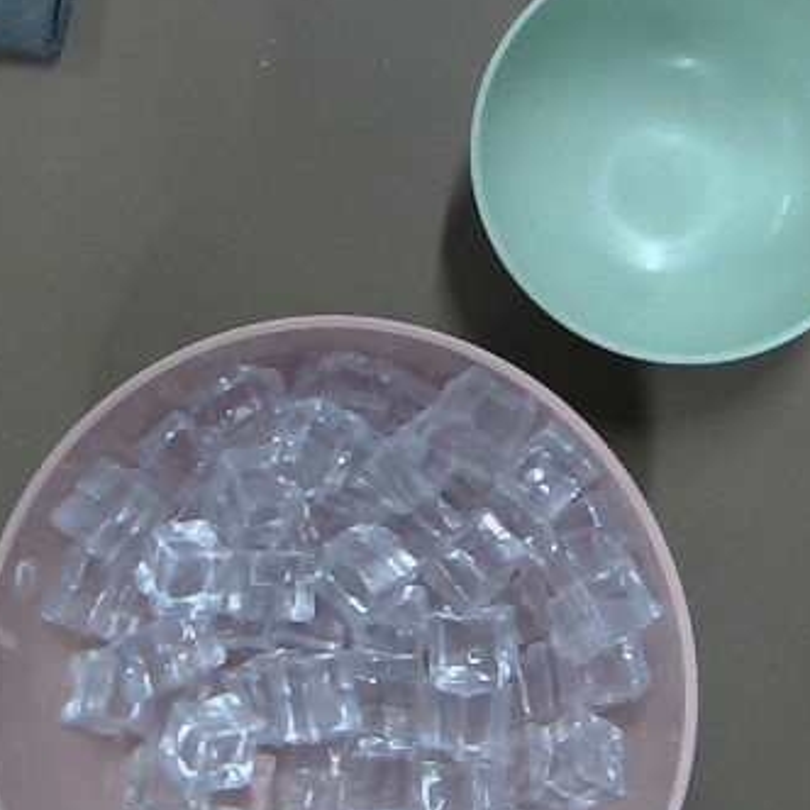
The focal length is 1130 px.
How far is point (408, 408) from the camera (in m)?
0.34
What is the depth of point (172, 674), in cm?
34.0
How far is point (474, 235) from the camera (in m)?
0.41
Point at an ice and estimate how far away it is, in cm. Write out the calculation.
Position in the image: (469, 650)
Endpoints: (424, 657), (516, 646)
Size in the image = sqrt((516 - 424)^2 + (657 - 646)^2) = 93 px
Actual size ≈ 2.9 cm
Depth = focal length * actual size / size in the image = 1130 * 2.9 / 93 = 35.2 cm
